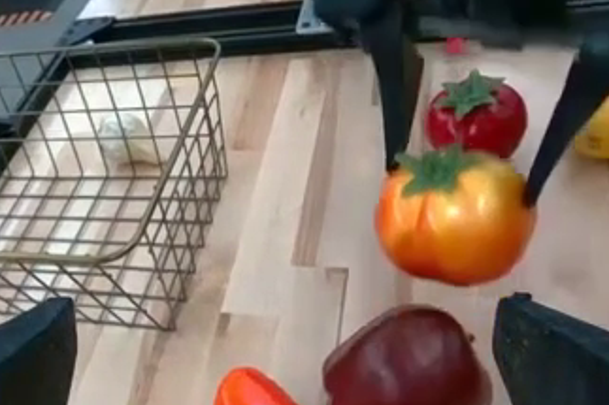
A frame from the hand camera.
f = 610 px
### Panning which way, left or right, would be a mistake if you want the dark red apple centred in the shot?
Left.

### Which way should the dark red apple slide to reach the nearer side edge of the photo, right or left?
Right.

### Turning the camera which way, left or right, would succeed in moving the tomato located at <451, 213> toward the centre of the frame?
Right.

